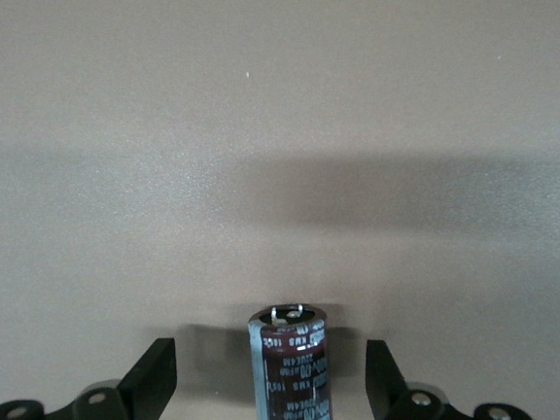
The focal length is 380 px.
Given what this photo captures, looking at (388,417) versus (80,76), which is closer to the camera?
(388,417)

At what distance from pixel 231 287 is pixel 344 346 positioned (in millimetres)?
54

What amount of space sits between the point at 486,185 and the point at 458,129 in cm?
2.5

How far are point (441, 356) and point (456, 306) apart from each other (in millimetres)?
22

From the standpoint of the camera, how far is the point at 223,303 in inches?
6.31

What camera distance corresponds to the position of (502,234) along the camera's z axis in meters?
0.15

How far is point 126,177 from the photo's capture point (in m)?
0.16

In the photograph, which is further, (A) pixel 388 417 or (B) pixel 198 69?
(B) pixel 198 69

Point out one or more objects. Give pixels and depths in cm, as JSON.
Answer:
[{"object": "capacitor", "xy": [293, 375], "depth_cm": 13.0}]

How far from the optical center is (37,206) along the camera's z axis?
16.7 cm

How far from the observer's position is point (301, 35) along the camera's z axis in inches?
5.97

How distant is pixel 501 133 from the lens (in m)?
0.14

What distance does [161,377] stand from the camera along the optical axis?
139 millimetres

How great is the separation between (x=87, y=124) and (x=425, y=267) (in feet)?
0.50

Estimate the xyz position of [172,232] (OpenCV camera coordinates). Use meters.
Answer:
(-0.045, 0.010, 0.161)

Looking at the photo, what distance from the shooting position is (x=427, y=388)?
15.3 cm

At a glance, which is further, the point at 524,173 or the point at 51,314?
the point at 51,314

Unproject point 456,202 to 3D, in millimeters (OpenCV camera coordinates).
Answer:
(71, -3, 148)
